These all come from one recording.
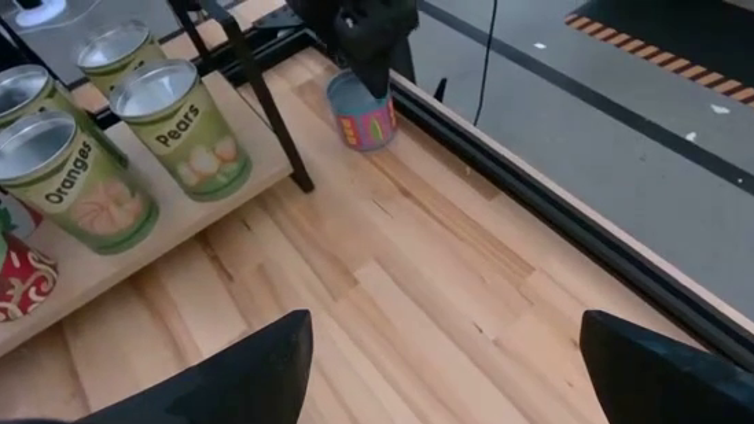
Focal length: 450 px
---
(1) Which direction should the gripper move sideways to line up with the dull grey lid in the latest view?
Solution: left
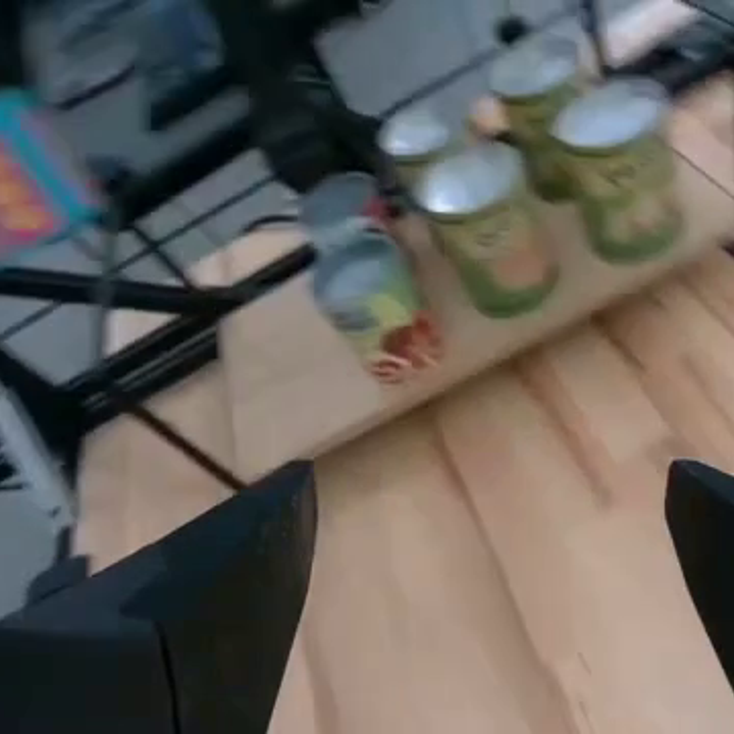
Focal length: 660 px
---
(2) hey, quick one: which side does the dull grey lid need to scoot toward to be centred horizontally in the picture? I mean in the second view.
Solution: left
